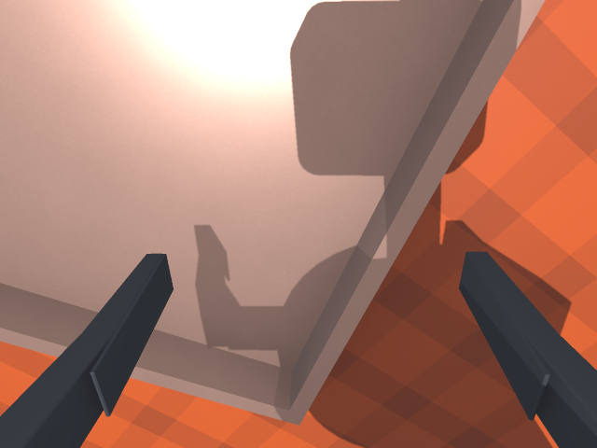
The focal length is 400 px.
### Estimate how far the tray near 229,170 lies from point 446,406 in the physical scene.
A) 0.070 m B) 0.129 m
B

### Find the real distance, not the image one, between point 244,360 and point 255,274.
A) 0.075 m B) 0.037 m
B

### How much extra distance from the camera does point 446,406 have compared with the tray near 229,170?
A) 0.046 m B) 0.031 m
A

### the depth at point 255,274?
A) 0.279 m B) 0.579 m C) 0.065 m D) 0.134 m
D

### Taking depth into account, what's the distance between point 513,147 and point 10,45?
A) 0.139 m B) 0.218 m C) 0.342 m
A

